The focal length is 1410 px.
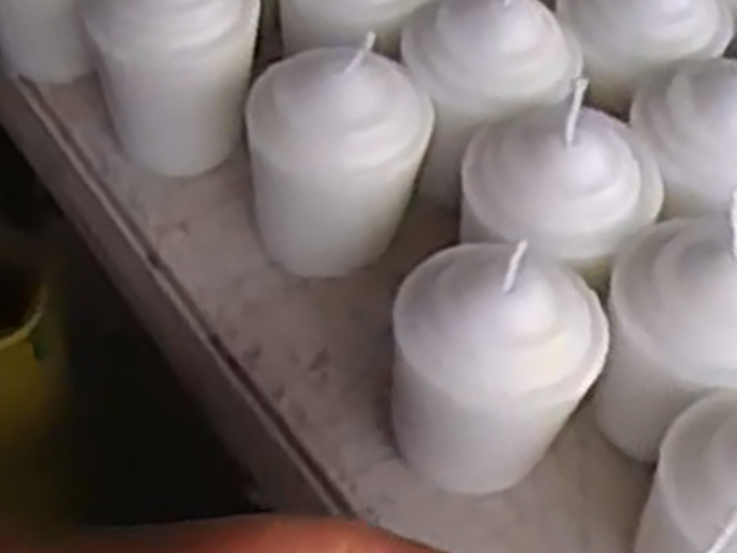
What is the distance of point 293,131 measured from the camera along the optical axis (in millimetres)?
426

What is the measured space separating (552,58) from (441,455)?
0.458 ft

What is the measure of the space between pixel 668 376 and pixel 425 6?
15.3 centimetres

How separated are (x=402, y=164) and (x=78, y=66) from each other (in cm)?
14.5

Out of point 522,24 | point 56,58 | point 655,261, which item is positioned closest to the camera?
point 655,261

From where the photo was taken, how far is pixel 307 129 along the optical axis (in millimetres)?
426

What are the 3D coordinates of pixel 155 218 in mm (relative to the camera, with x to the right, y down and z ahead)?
(-74, -20, 487)

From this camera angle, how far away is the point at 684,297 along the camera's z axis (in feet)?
1.32

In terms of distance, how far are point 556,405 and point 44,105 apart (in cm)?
23.8

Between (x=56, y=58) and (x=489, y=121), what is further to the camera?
(x=56, y=58)

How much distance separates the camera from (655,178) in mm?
438

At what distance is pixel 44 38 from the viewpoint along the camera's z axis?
1.645 feet

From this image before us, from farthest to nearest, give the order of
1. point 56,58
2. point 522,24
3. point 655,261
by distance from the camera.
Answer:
1. point 56,58
2. point 522,24
3. point 655,261

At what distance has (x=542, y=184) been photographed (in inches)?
16.69

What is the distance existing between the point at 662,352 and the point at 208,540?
14.8 centimetres

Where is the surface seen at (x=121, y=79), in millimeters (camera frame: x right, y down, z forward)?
(-82, -66, 466)

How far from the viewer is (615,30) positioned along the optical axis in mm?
484

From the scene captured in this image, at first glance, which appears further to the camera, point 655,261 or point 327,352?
point 327,352

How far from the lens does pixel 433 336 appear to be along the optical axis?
1.276 feet

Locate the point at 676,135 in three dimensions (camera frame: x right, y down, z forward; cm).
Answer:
(9.2, -4.2, 44.4)

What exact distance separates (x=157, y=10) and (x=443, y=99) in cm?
9.6

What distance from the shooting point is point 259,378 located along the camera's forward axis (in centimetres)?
45.6
